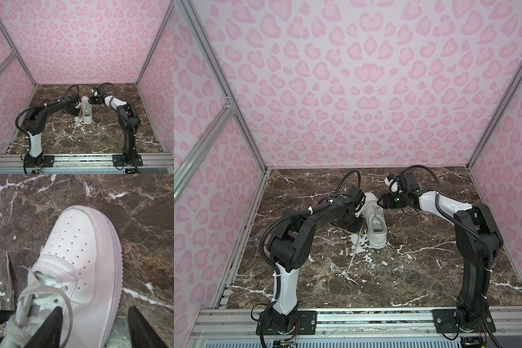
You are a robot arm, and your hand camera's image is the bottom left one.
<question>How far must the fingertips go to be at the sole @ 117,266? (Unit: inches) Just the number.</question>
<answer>2.2</answer>
